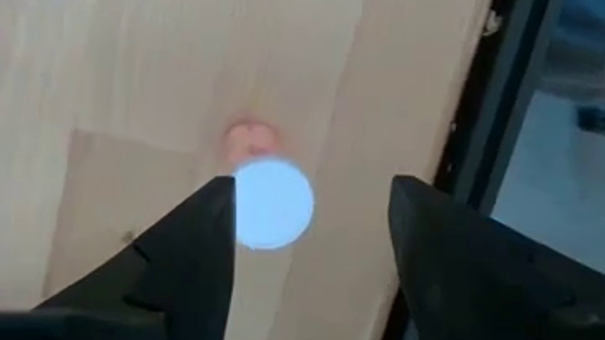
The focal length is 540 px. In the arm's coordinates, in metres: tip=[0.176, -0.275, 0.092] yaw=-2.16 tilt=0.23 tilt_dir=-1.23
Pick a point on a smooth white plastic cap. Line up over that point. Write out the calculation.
Smooth white plastic cap: at (275, 195)
Going straight down, the gripper lands at: (279, 156)
Error right in the image ≈ -0.001 m
Error up in the image ≈ -0.010 m
Image right, in the arm's axes = (cos(yaw), sin(yaw)) = (cos(-2.16), sin(-2.16)) = (-0.556, -0.831)
Image up, in the arm's axes = (-sin(yaw), cos(yaw)) = (0.831, -0.556)
Move = error right × image right + error up × image up = -0.001 × (-0.556, -0.831) + (-0.010) × (0.831, -0.556) = (-0.008, 0.006) m
New position = tip + move = (0.176, -0.275) + (-0.008, 0.006) = (0.168, -0.269) m
Length of the move = √((-0.008)² + 0.006²) = 0.010 m
Lined up before the move (within 0.02 m)? 0.010 < 0.02, so yes
